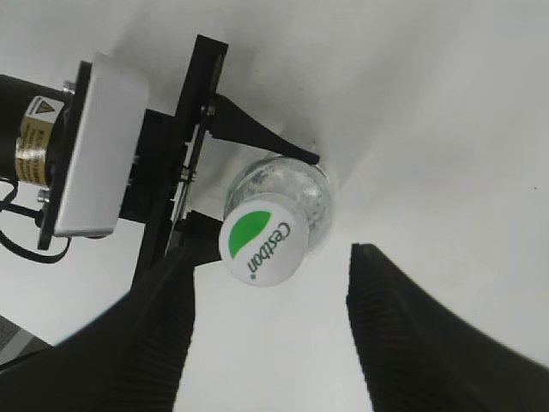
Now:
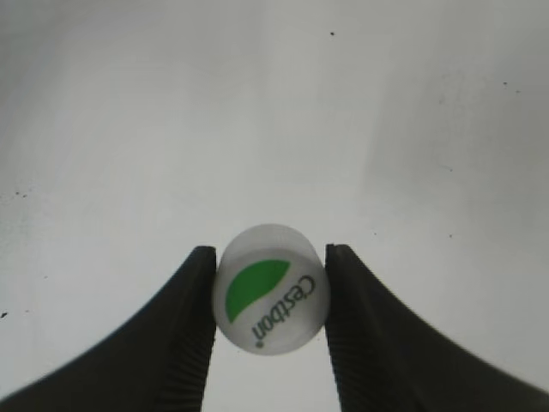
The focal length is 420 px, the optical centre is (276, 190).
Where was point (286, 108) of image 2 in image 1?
[491, 214]
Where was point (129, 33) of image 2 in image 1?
[427, 141]
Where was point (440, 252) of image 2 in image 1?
[536, 322]
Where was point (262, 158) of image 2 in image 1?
[466, 233]
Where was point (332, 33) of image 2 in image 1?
[533, 187]
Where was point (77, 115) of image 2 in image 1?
[375, 169]
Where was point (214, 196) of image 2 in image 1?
[428, 242]
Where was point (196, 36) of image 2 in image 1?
[462, 158]
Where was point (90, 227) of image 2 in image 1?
[349, 229]
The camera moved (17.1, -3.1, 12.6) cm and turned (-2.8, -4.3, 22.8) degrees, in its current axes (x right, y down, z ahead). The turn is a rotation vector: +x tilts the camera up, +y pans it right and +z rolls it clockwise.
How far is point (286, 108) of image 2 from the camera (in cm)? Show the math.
Match in image 1: (491, 214)
Lens distortion: small
With the camera's turn undone = (491, 214) rotated by (2.8, 4.3, -22.8) degrees = (520, 99)
Shift in x = 520 - 286 = 234 px
Pixels from centre = 520 - 276 = 244 px
Depth = (focal length × move right - pixels from centre × move ahead) / shift = (420 × 17.1 - 244 × 12.6) / 234 = (7182 - 3074.4) / 234 = 4107.6 / 234 = 17.6 cm
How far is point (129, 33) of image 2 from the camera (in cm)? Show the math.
Match in image 1: (427, 141)
Lens distortion: small
With the camera's turn undone = (427, 141) rotated by (2.8, 4.3, -22.8) degrees = (428, 56)
Shift in x = 428 - 129 = 299 px
Pixels from centre = 428 - 276 = 152 px
Depth = (focal length × move right - pixels from centre × move ahead) / shift = (420 × 17.1 - 152 × 12.6) / 299 = (7182 - 1915.2) / 299 = 5266.8 / 299 = 17.6 cm
